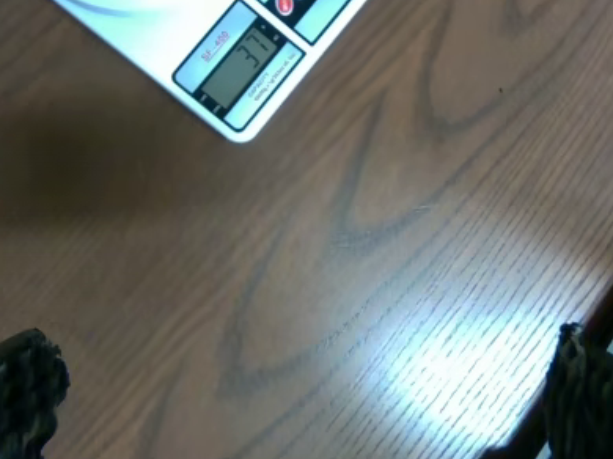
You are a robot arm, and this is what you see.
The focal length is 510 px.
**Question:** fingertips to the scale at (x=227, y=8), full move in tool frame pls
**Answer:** 2.0 in to the left / 1.3 in up / 10.5 in forward

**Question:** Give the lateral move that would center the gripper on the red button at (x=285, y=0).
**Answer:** 0.6 in to the left

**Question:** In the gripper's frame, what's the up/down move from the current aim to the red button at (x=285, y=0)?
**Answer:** 1.4 in up

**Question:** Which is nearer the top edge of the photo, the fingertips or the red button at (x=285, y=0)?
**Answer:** the red button at (x=285, y=0)

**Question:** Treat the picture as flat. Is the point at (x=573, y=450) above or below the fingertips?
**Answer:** below

